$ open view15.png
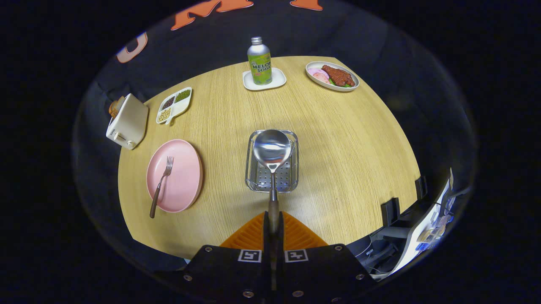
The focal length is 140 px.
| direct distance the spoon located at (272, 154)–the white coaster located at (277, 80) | 36 cm |
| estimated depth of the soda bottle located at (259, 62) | 28 cm |
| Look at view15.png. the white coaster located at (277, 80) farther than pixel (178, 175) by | 9 cm |
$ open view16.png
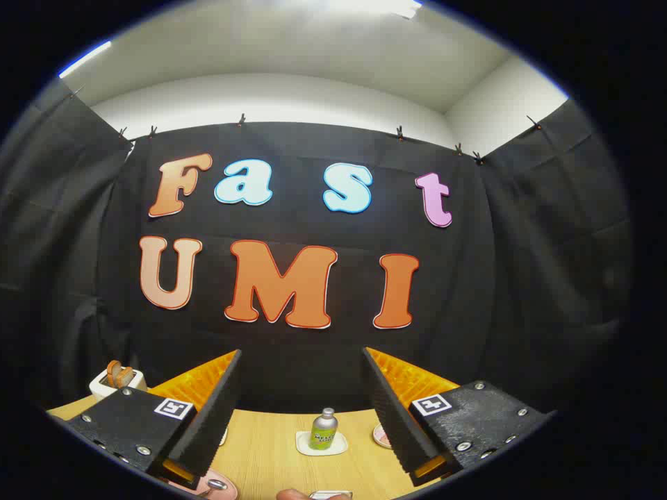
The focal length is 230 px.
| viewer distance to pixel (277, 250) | 77 cm |
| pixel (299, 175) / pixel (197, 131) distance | 66 cm |
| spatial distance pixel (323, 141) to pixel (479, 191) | 86 cm |
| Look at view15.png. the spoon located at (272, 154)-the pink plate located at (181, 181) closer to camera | the spoon |
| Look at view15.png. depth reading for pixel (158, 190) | 27 cm |
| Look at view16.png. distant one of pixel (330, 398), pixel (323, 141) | pixel (323, 141) |
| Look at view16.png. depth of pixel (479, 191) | 102 cm |
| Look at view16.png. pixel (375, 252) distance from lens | 82 cm |
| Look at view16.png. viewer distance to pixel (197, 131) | 88 cm |
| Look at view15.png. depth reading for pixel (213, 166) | 31 cm |
